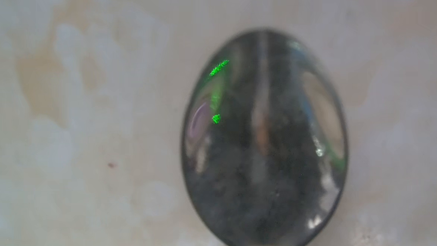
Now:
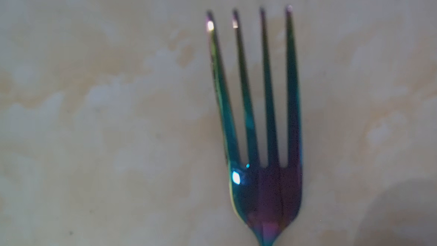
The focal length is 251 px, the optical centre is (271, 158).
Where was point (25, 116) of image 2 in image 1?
out of view
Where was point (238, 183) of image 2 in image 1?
moved
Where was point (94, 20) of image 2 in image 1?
out of view
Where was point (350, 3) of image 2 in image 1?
out of view
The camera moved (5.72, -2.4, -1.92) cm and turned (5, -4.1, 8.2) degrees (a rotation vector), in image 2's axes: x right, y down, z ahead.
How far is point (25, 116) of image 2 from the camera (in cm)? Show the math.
Match in image 1: out of view, so can't triangulate
Depth by eye ≈ 8.7 cm
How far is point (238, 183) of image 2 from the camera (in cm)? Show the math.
Match in image 1: it moved, so can't triangulate
Depth by eye ≈ 8.3 cm
